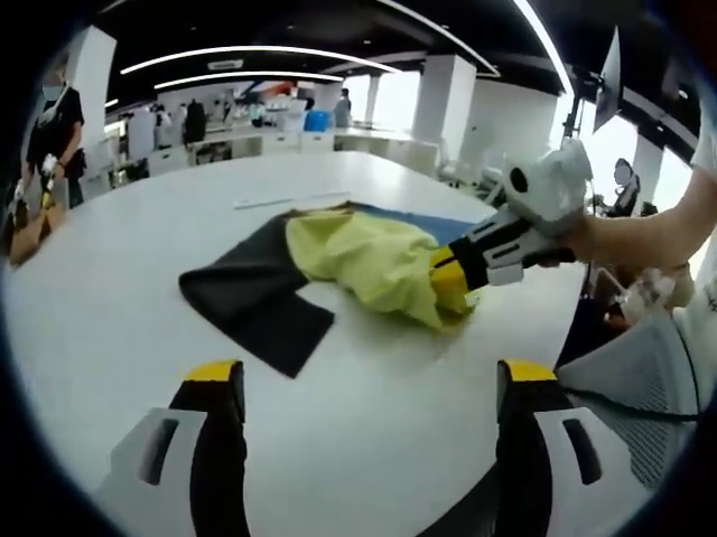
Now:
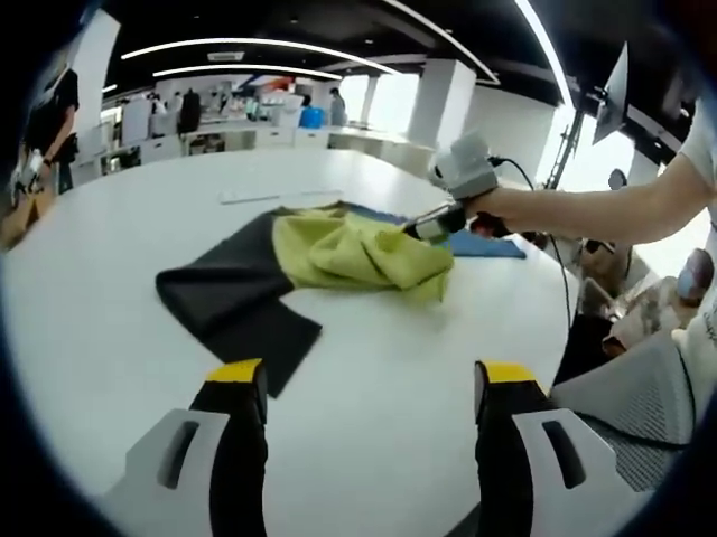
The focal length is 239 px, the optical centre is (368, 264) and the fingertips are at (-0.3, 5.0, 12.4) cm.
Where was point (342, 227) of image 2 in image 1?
[350, 226]
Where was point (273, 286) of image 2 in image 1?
[289, 282]
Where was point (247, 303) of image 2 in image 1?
[266, 298]
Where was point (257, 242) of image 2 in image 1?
[271, 242]
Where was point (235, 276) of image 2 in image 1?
[254, 274]
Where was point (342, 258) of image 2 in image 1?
[352, 255]
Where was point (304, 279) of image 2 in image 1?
[317, 274]
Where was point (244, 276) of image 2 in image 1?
[262, 274]
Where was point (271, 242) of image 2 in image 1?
[285, 242]
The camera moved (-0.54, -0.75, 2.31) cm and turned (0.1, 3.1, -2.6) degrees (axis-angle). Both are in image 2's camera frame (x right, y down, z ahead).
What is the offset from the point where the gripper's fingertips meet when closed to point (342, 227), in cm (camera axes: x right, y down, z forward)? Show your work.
In image 1: (350, 226)
Lens distortion: small
Without the rotation = (350, 226) rotated by (-0.1, -3.1, 2.6) degrees = (339, 225)
Shift in x = 339 - 342 = -3 px, too small to triangulate
Estimated depth ≈ 32.4 cm
Right of the camera = (x - centre x) × depth / focal length = (342 - 368) × 32.4 / 239 = -3.5 cm
Down from the camera = (y - centre y) × depth / focal length = (227 - 264) × 32.4 / 239 = -5.0 cm
From the fingertips = (right, down, depth) - fingertips = (-3.5, -5.0, 32.4) - (-0.3, 5.0, 12.4) = (-3.2, -10.0, 20.0) cm
Would the fingertips close on that exact spot? no
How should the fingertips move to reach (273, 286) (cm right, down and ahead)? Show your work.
In image 1: (289, 282)
Lens distortion: small
Without the rotation = (289, 282) rotated by (-0.1, -3.1, 2.6) degrees = (274, 279)
Shift in y = 279 - 286 = -7 px, too small to triangulate
Estimated depth ≈ 25.1 cm
Right of the camera ≈ -10.6 cm
Down from the camera ≈ 2.5 cm
From the fingertips = (right, down, depth) - fingertips = (-10.6, 2.5, 25.1) - (-0.3, 5.0, 12.4) = (-10.3, -2.5, 12.7) cm
Would the fingertips close on that exact spot? no
